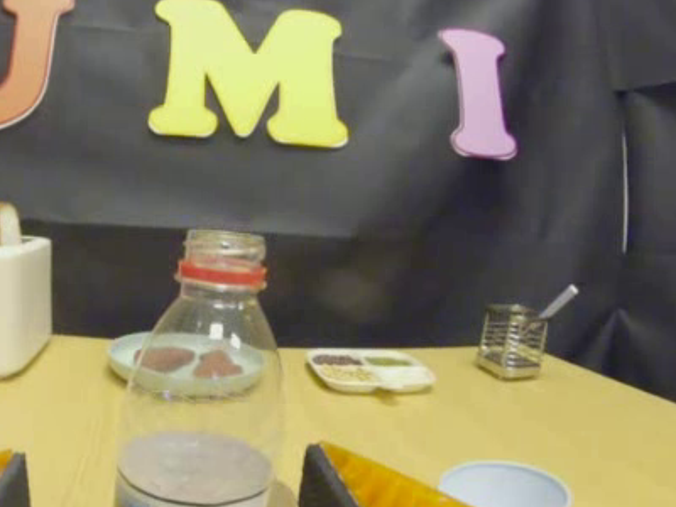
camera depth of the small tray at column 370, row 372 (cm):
68
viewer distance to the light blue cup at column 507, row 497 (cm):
26
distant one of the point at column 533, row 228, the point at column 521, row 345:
point at column 533, row 228
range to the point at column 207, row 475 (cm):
15
